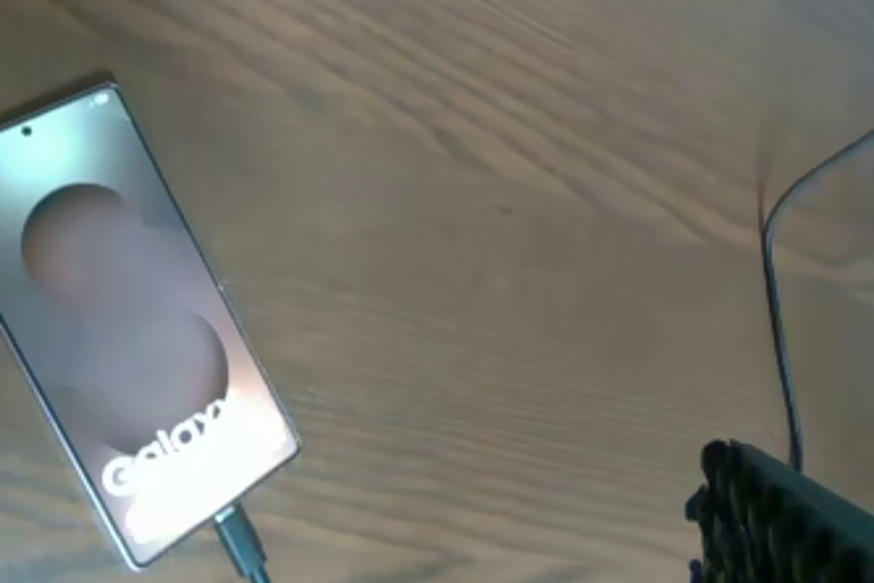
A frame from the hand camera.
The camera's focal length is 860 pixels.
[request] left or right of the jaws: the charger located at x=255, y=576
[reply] left
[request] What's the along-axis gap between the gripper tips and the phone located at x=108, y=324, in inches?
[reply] 7.2
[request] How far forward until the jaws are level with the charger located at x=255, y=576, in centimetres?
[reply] 15.5
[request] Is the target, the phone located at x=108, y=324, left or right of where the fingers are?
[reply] left
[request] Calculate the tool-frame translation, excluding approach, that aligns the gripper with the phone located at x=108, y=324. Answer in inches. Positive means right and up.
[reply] -3.2, -4.2
